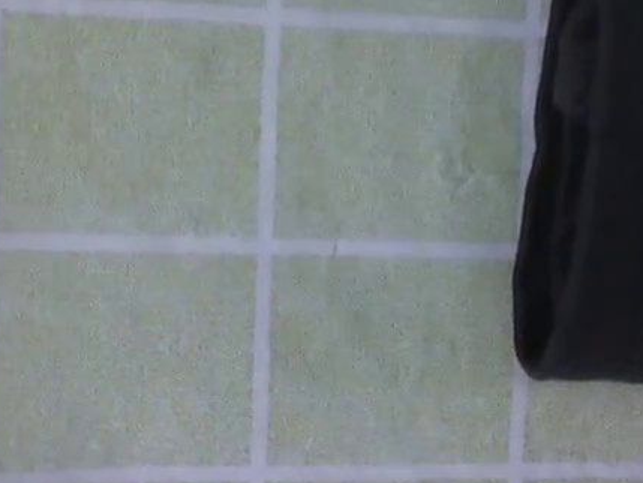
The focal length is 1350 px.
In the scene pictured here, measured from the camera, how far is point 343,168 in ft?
0.768

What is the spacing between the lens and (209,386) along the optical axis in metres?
0.232

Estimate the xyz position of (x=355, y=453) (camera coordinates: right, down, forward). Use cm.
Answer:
(0.6, 3.7, 24.0)

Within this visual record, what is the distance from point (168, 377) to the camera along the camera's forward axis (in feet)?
0.756

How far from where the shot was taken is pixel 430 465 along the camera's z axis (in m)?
0.243

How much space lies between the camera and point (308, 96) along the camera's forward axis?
231 mm

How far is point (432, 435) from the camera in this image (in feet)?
0.797

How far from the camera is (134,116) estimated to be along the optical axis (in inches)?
8.86

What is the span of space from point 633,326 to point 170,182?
0.083 meters

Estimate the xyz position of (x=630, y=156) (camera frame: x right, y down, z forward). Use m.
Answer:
(0.053, -0.015, 0.235)

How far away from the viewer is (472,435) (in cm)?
24.5

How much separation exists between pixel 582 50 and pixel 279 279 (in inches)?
2.58

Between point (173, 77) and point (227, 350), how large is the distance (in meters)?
0.048

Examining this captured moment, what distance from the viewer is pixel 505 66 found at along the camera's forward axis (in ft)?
0.783

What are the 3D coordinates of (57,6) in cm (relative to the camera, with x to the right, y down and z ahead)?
(-4.4, -3.9, 22.1)
